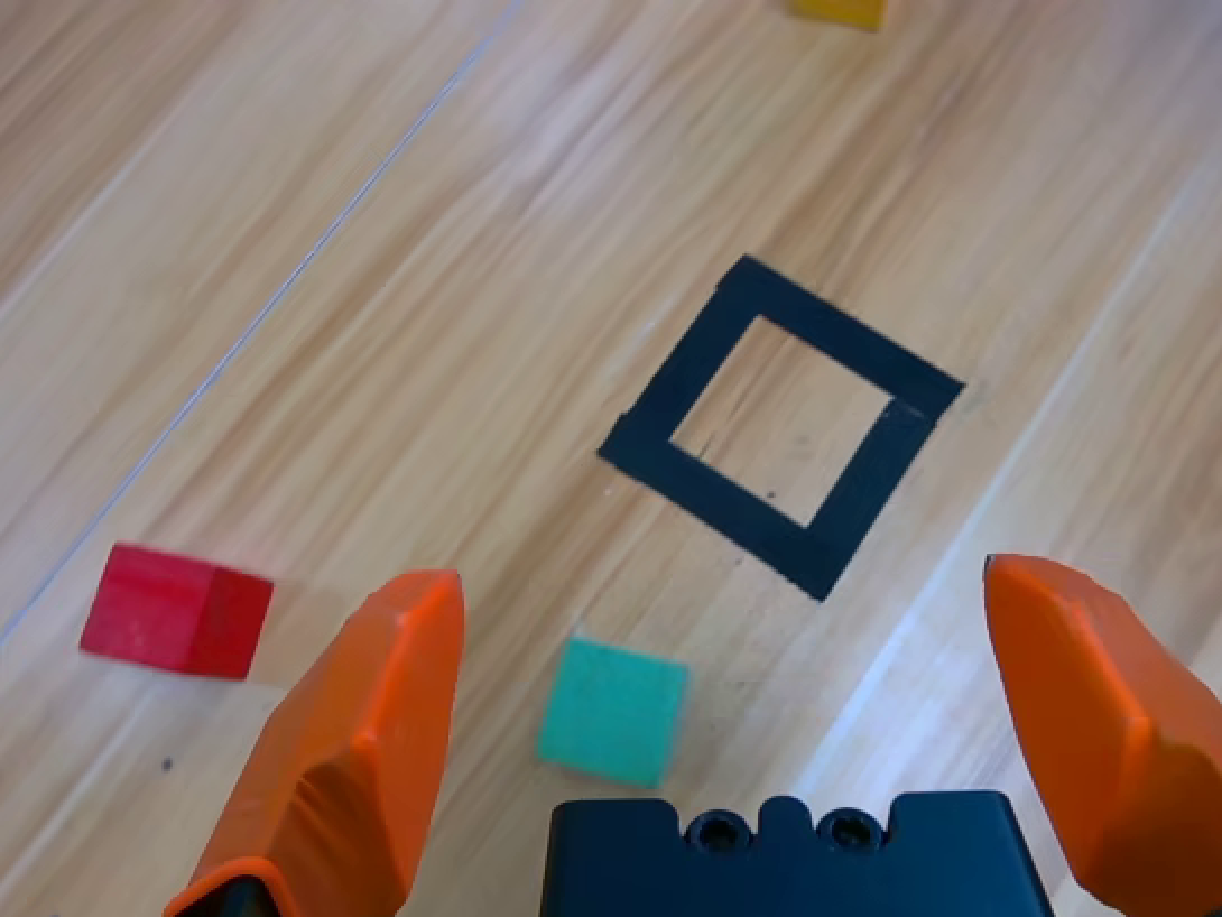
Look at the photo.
Q: Determine the physical width of the red cube. Give it in cm. Just the number.
A: 3.8
